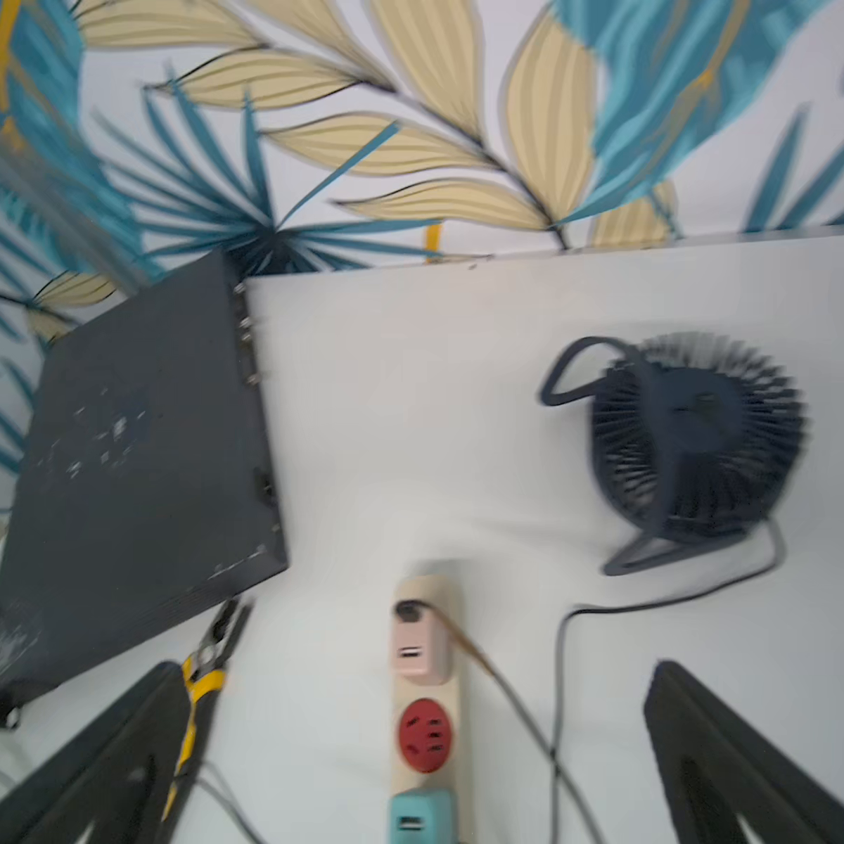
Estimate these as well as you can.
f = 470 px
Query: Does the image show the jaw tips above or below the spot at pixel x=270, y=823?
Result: above
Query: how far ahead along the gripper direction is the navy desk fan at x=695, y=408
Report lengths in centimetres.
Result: 22.1
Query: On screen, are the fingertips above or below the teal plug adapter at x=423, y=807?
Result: above
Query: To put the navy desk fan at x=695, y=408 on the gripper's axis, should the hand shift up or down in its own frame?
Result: down
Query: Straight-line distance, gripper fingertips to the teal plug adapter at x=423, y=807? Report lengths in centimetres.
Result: 21.9
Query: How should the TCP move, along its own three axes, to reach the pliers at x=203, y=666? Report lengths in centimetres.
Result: 17.6 left / 25.7 down / 19.8 forward
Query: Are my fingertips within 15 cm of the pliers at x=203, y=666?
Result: no
